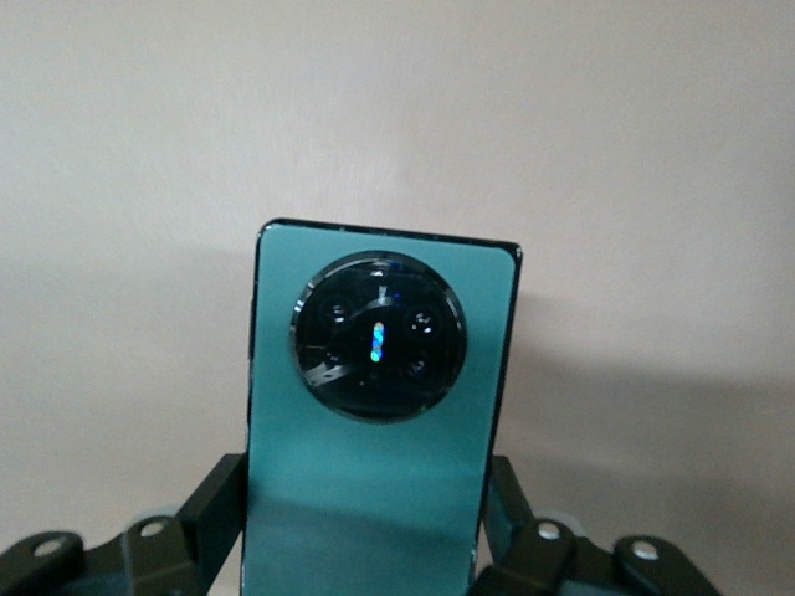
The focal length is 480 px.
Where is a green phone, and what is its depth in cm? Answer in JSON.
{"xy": [379, 410], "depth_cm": 13.3}
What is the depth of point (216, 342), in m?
0.22
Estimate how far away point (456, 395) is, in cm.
13.6
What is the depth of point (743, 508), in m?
0.21
